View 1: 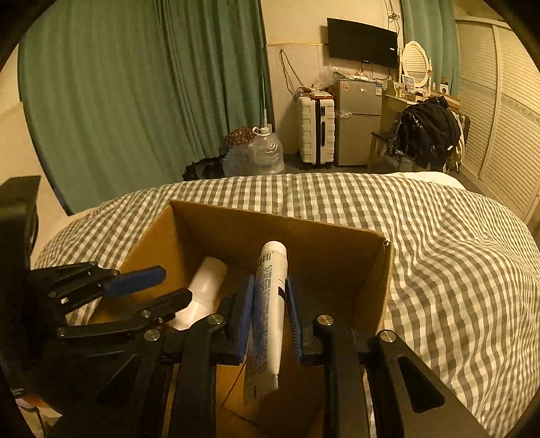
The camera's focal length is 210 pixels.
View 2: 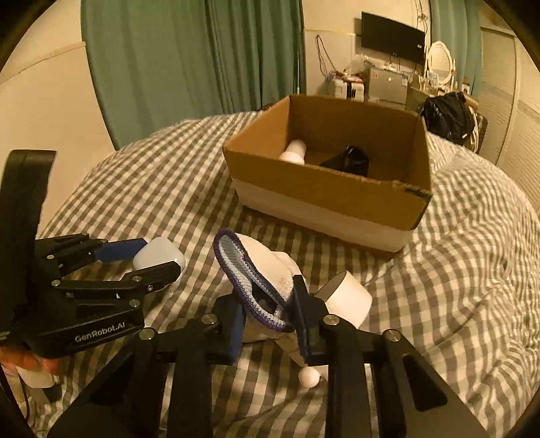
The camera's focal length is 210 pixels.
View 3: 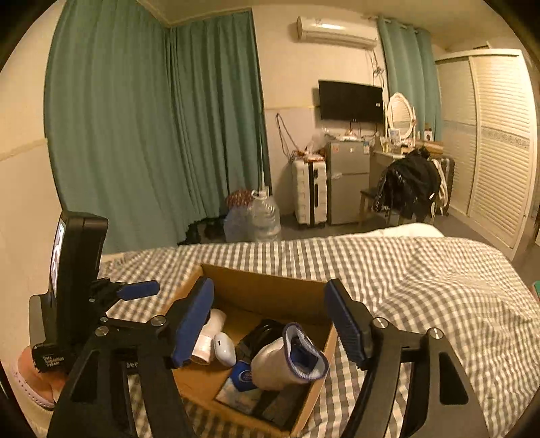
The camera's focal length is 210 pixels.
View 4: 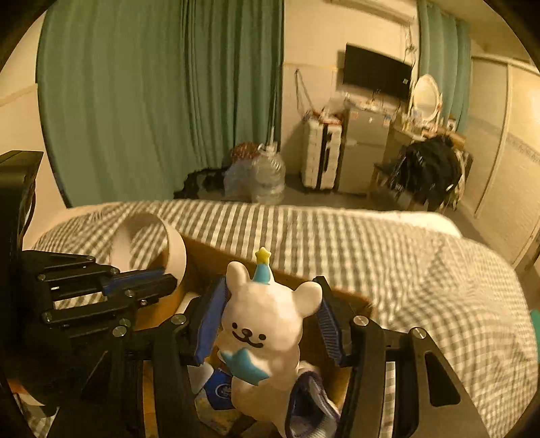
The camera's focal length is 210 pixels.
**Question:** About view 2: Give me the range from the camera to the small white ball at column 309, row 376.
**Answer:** It's about 0.11 metres away.

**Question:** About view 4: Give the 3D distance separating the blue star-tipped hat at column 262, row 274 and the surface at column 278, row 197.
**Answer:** About 1.55 metres apart.

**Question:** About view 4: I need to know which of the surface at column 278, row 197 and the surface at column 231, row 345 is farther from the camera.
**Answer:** The surface at column 278, row 197 is further away.

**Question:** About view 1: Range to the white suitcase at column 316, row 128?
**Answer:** It's roughly 1.51 metres from the lens.

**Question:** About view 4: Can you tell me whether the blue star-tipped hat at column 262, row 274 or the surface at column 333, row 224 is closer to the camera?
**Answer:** That would be the blue star-tipped hat at column 262, row 274.

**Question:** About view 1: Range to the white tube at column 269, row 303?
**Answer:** It's roughly 0.10 metres from the lens.

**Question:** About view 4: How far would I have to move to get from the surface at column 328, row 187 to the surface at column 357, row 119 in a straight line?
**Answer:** Roughly 0.67 metres in a straight line.

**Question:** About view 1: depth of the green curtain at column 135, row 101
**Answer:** Maybe 1.02 metres.

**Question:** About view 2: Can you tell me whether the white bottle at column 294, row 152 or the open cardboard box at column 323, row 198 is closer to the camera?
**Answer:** The open cardboard box.

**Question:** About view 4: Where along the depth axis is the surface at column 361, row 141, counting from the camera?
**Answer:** The surface at column 361, row 141 sits about 1.52 metres away.

